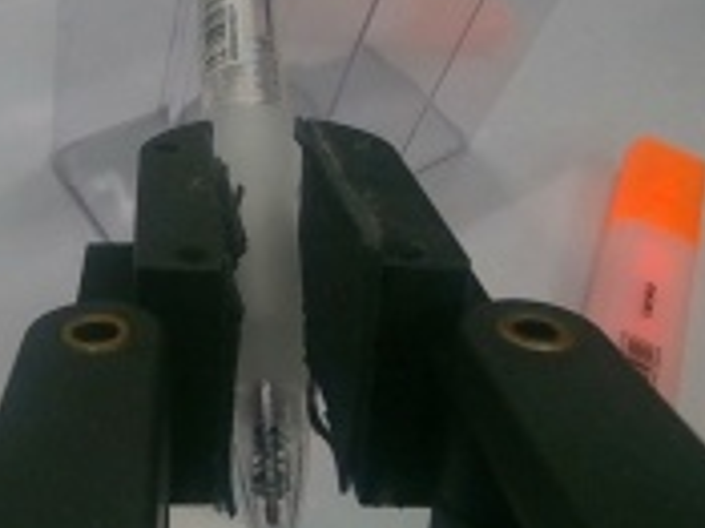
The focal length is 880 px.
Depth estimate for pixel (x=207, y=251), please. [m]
About 0.078 meters from the camera.
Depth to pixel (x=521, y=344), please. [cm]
It's roughly 7.7 centimeters from the lens.
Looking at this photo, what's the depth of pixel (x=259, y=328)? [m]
The depth is 0.095 meters.
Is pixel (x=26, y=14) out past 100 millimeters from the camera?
Yes
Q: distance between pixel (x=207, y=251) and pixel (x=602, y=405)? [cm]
Approximately 3.4 centimeters.
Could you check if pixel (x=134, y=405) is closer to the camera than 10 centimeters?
Yes
